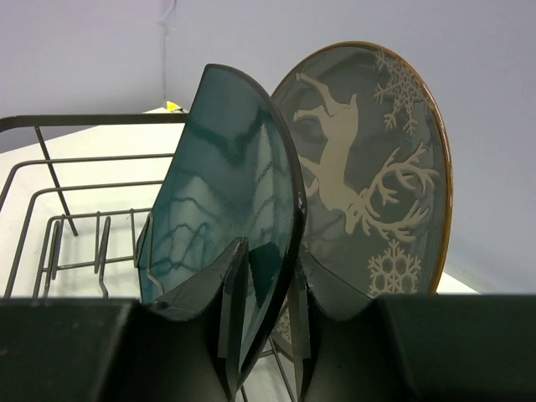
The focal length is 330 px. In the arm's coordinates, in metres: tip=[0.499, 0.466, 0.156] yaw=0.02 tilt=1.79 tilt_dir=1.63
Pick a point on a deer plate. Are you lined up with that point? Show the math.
Deer plate: pixel (369, 168)
Where the gripper would land if lowered straight down: (265, 245)
Offset right in the image ≈ 0.058 m
Offset up in the image ≈ 0.059 m
Image right, in the arm's axes = (cos(yaw), sin(yaw)) = (cos(0.02), sin(0.02)) = (1.000, 0.020)
Image up, in the arm's axes = (-sin(yaw), cos(yaw)) = (-0.020, 1.000)
Move = offset right * image right + offset up * image up = 0.058 * (1.000, 0.020) + 0.059 * (-0.020, 1.000) = (0.057, 0.060) m
Goal = tip + move = (0.499, 0.466) + (0.057, 0.060) = (0.556, 0.526) m
Length of the move = sqrt(0.057^2 + 0.060^2) = 0.083 m
Lined up (within 0.02 m)? 0.083 >= 0.02, so no
